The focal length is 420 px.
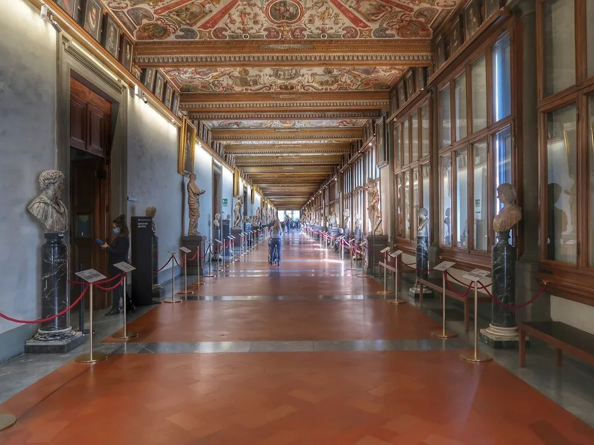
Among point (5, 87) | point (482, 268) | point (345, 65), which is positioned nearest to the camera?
point (5, 87)

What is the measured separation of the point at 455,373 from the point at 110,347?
4.02m

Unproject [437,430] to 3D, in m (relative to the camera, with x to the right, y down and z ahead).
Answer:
(1.02, 1.50, 3.03)

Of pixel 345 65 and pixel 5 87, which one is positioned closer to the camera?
pixel 5 87

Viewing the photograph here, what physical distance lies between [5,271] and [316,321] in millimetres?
4029

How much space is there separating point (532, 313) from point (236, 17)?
671 centimetres

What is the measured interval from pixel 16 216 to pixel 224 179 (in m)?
16.3

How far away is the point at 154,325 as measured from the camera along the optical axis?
251 inches

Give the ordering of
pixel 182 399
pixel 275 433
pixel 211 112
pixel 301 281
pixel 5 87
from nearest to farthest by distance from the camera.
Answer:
pixel 275 433
pixel 182 399
pixel 5 87
pixel 301 281
pixel 211 112

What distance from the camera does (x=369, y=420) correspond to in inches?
126

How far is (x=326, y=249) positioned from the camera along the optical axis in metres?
22.5

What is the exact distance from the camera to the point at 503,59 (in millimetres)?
6205

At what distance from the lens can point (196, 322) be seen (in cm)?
652

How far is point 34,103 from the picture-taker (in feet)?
17.2

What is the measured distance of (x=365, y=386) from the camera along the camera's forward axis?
3862 mm

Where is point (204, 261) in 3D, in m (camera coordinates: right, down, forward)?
(-2.90, 1.22, 13.44)

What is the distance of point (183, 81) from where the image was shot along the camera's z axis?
442 inches

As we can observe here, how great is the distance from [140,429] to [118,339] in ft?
9.00

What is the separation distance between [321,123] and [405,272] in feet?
26.4

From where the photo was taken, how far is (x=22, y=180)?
5.02 metres

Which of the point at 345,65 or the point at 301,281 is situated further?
the point at 301,281

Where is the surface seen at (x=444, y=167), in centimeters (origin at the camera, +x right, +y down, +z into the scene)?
(299, -112, 852)

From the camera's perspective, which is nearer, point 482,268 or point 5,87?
point 5,87
